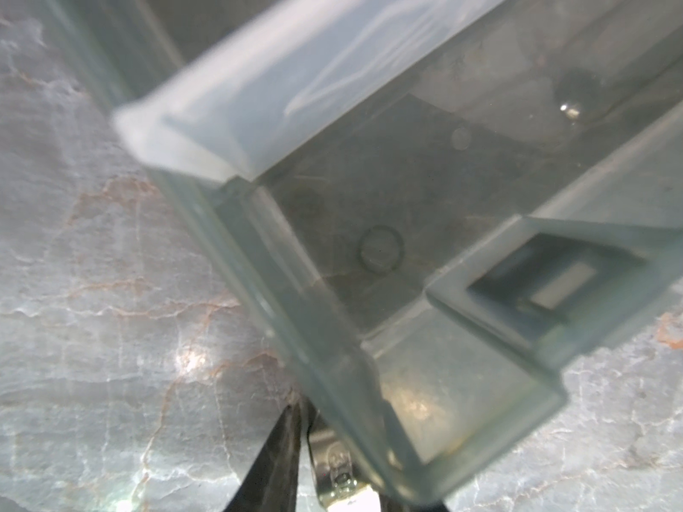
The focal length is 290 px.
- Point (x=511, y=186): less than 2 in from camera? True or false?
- False
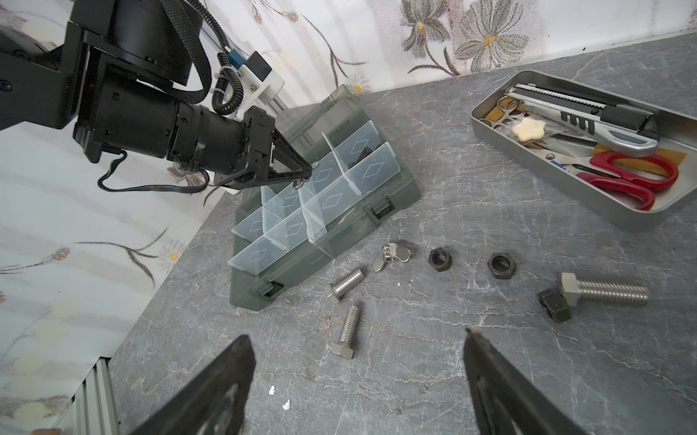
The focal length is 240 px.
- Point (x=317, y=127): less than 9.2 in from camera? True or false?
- False
